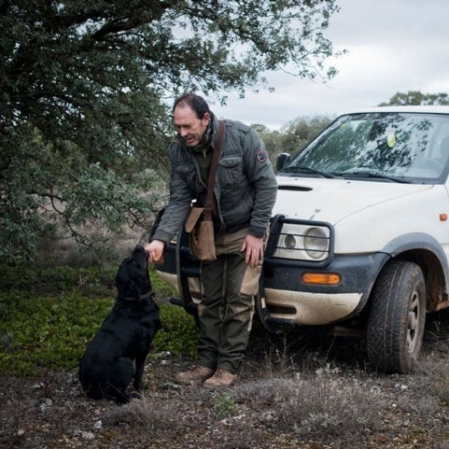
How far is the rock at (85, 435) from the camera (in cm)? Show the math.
Edge pixels: (73, 433), (95, 437)
Actual span ≈ 12.5 cm
Span in the image = √((95 - 73)² + (437 - 433)²) = 22 px
Focal length ≈ 820 px
Distance from the camera = focal length · actual span / span in the image = 820 · 12.5 / 22 = 465.9 cm
